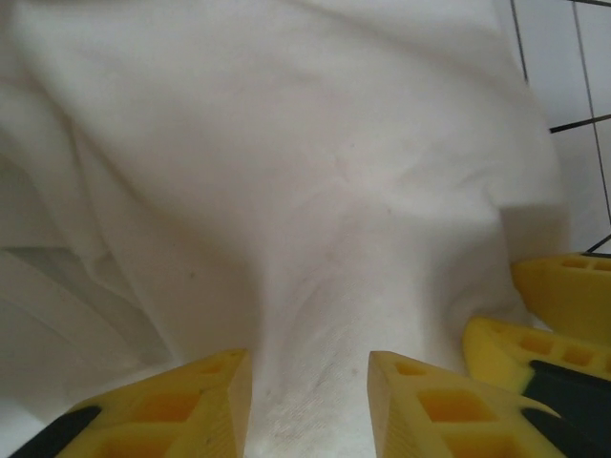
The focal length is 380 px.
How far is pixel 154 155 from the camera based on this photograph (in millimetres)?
108

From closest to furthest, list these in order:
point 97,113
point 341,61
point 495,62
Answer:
point 97,113, point 341,61, point 495,62

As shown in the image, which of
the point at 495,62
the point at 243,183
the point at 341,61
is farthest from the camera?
the point at 495,62

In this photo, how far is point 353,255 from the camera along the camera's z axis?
0.470ft

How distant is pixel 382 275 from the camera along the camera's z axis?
147 mm

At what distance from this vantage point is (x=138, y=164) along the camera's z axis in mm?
106

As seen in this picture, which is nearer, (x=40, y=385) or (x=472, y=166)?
(x=40, y=385)

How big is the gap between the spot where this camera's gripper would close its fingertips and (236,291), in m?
0.038

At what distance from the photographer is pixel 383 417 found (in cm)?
7.9

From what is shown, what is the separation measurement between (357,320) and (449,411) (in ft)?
0.220

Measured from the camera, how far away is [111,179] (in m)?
0.106

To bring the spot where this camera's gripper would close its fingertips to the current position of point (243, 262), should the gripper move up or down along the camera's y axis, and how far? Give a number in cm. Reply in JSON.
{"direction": "up", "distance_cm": 2.4}

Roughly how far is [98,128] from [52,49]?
2.3cm

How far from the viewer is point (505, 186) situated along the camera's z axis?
0.169m

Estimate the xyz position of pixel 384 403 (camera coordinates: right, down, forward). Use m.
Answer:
(0.017, 0.036, 0.078)

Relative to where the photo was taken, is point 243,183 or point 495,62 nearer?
point 243,183

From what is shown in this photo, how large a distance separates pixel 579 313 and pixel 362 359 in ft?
0.385

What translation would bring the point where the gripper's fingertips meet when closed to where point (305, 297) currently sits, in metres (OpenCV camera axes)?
(-0.001, -0.011, 0.037)

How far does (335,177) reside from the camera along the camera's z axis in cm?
14.5

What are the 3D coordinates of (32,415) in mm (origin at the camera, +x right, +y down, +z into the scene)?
(-75, 51, 103)

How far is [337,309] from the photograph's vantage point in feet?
0.445

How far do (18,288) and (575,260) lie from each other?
0.227m

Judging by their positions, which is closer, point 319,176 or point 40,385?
point 40,385

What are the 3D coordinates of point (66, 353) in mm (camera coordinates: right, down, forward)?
(-69, 35, 108)

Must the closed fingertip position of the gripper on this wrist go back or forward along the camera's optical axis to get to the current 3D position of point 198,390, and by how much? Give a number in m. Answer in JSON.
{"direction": "back", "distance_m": 0.023}

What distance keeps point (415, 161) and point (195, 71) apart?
93mm

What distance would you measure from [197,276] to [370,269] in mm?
66
